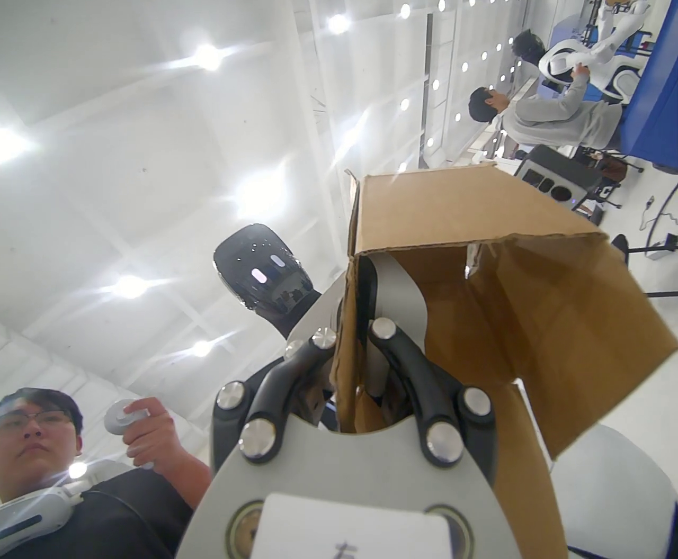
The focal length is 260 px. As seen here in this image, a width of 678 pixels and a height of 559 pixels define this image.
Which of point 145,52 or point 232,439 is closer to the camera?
point 232,439

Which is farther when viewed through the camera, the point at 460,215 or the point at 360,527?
the point at 460,215

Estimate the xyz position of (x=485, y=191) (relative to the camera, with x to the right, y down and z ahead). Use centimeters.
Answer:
(7.3, -4.0, 13.6)

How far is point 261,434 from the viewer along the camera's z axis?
0.06m

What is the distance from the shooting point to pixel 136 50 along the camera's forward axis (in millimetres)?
1952

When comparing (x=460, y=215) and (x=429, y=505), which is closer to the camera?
(x=429, y=505)

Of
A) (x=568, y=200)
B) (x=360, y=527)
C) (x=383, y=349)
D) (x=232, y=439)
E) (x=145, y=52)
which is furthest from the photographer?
(x=145, y=52)

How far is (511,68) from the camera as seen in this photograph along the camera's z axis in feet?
19.18

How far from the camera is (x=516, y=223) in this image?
10.6 centimetres

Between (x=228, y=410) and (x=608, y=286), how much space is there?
0.480ft

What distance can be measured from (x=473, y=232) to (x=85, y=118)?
10.470 ft

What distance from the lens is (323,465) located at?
0.06m

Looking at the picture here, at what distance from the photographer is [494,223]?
10.7 cm

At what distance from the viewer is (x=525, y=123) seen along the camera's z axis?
1.60 metres

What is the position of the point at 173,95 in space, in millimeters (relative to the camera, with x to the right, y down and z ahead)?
(-1704, -1662, 2296)

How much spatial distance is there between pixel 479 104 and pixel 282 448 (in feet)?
7.62

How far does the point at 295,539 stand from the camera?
4.3 centimetres

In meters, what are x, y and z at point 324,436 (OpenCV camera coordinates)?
(-0.006, 0.042, 0.061)

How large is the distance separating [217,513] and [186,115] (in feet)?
10.82

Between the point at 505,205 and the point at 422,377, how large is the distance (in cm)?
9.3

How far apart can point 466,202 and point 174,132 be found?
10.577 ft

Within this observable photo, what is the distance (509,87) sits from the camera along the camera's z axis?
6069 millimetres

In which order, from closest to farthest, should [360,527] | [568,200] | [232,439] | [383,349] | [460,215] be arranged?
[360,527] → [232,439] → [383,349] → [460,215] → [568,200]
